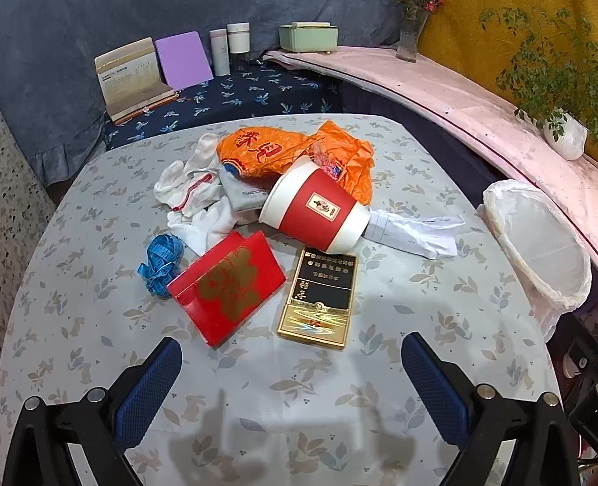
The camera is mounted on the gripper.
**Question:** Report the depth value at pixel (421, 189).
**Answer:** 34.8 centimetres

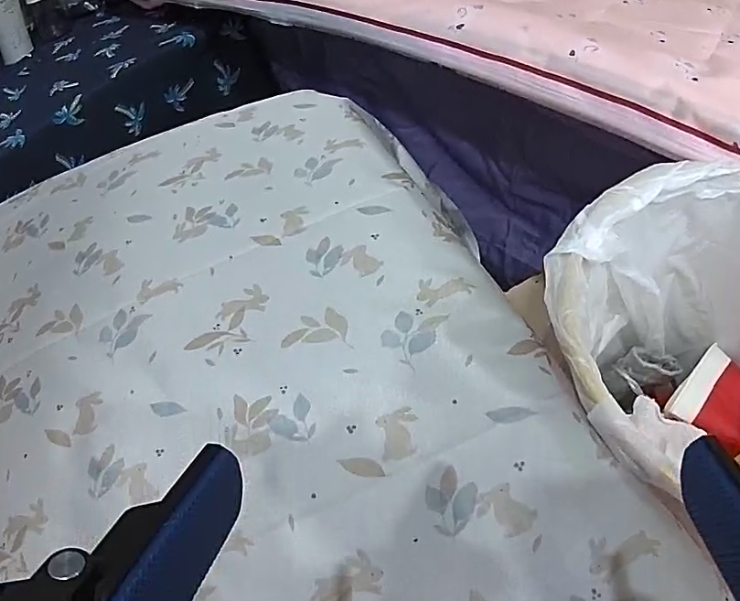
**Question:** Report the depth value at pixel (350, 218).
**Answer:** 33.1 centimetres

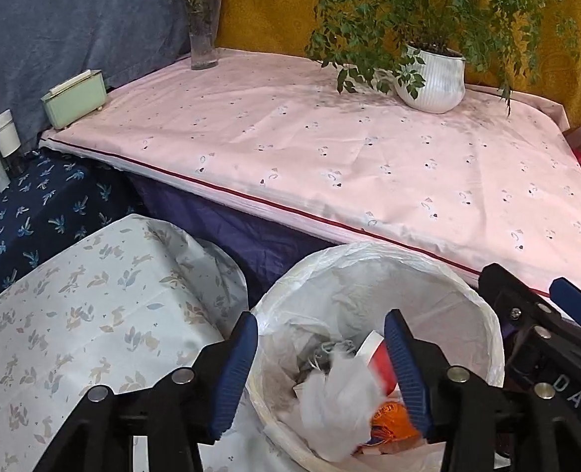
**Question:** Report the depth value at pixel (217, 456).
**Answer:** 19.5 centimetres

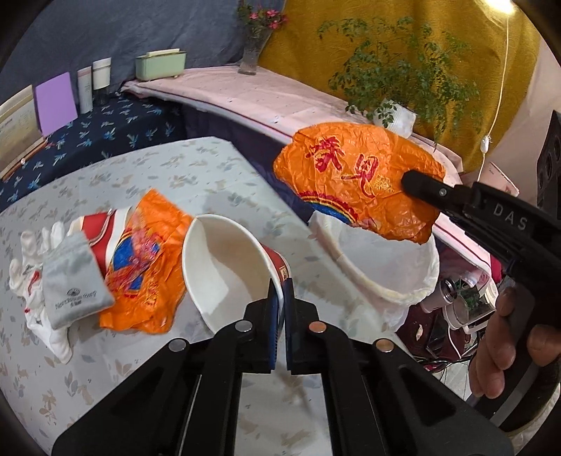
**Question:** Report the depth value at pixel (190, 219).
**Answer:** 21.0 centimetres

